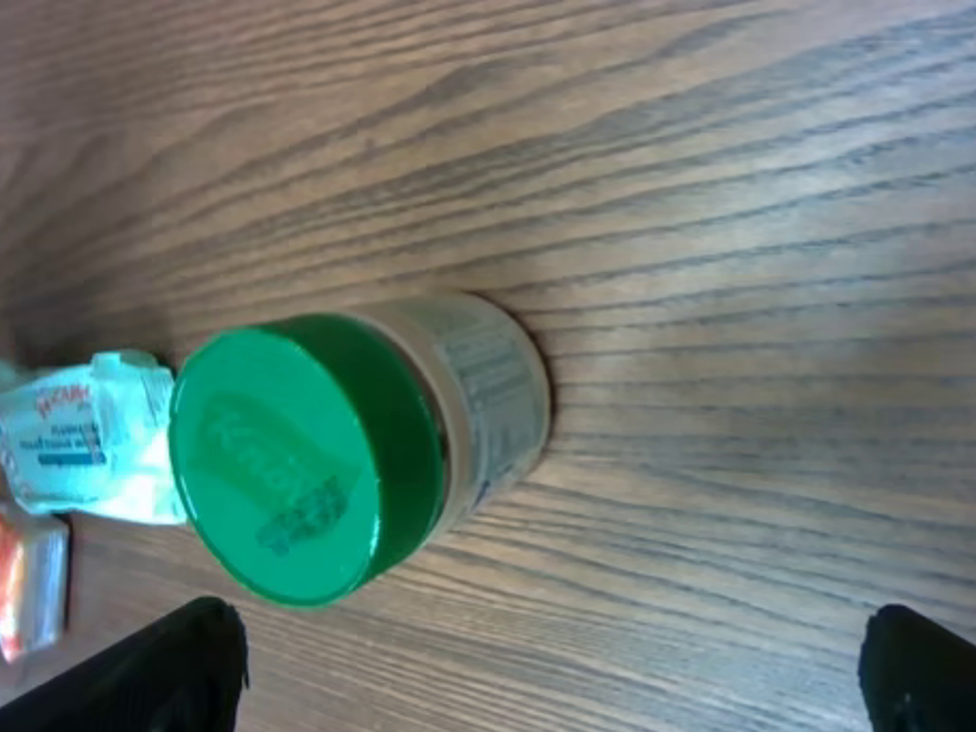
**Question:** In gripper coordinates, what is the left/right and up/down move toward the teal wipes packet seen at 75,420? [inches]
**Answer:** 7.9 left, 2.4 down

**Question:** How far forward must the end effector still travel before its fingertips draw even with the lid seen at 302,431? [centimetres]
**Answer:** 5.7

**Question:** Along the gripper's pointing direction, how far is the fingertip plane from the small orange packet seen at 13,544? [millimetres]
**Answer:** 196

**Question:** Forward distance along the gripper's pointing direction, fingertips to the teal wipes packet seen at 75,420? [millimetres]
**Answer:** 180

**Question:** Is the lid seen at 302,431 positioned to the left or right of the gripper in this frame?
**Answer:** left

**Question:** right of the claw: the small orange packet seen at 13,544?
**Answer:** no

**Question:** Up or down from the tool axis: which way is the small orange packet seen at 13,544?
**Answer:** down

